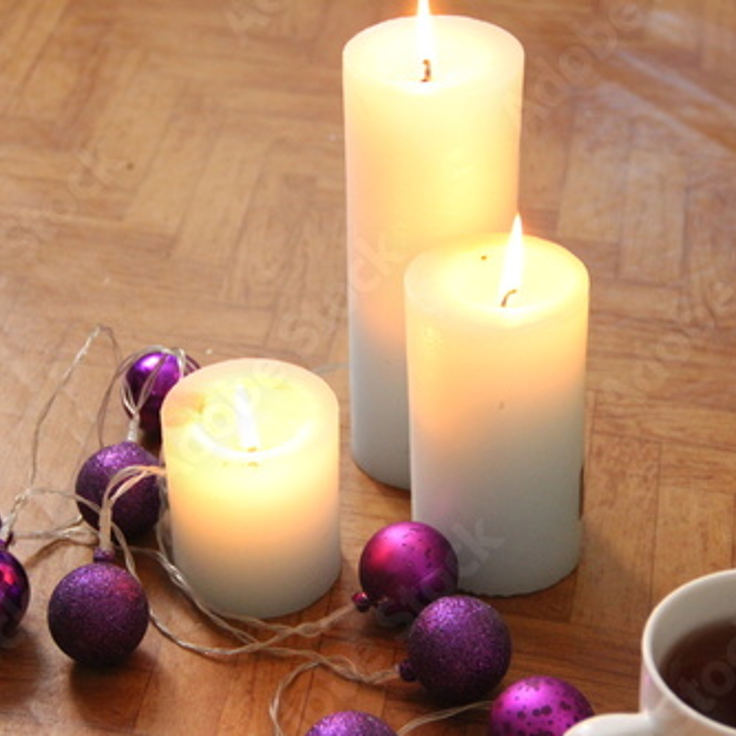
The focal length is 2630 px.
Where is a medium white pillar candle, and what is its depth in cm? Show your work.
Pixel: (418, 193)
Edges: (365, 471), (449, 16)
Size in pixels = sqrt((449 - 365)^2 + (471 - 16)^2) = 463 px
Actual size: about 18.4 cm
Depth = focal length * actual size / size in pixels = 2630 * 18.4 / 463 = 104.5 cm
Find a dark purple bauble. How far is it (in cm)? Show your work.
Pixel: (458, 650)
Edges: (425, 688), (493, 608)
Size in pixels = sqrt((493 - 425)^2 + (688 - 608)^2) = 105 px
Actual size: about 3.9 cm
Depth = focal length * actual size / size in pixels = 2630 * 3.9 / 105 = 97.7 cm
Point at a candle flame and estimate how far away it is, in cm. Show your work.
Pixel: (513, 264)
Edges: (507, 306), (518, 215)
Size in pixels = sqrt((518 - 507)^2 + (306 - 215)^2) = 92 px
Actual size: about 3.5 cm
Depth = focal length * actual size / size in pixels = 2630 * 3.5 / 92 = 100.1 cm
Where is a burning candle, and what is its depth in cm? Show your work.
Pixel: (498, 405)
Edges: (493, 237), (507, 591)
Size in pixels = sqrt((507 - 493)^2 + (591 - 237)^2) = 354 px
Actual size: about 13.7 cm
Depth = focal length * actual size / size in pixels = 2630 * 13.7 / 354 = 101.8 cm
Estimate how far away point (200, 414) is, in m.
1.034
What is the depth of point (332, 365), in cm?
116.0
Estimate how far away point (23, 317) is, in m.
1.197
